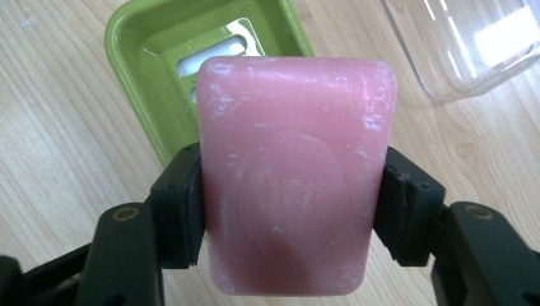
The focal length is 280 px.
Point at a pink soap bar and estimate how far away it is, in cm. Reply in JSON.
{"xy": [294, 112], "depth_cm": 6.1}
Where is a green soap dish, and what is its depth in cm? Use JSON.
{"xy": [166, 35], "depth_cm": 14.8}
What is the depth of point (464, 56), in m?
0.190
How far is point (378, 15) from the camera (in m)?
0.185
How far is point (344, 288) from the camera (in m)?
0.080
